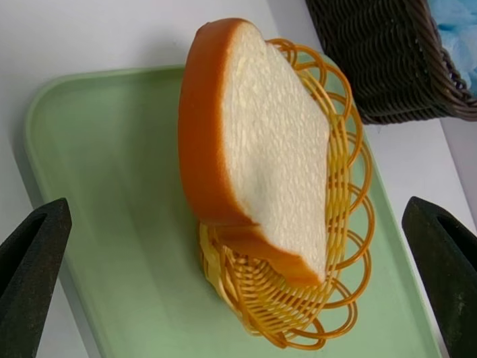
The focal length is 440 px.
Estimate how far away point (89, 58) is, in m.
0.248
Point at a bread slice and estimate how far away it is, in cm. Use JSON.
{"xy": [252, 118], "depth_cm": 19.1}
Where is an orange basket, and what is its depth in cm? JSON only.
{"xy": [276, 309], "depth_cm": 25.7}
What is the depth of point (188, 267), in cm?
25.8
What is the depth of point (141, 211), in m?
0.248
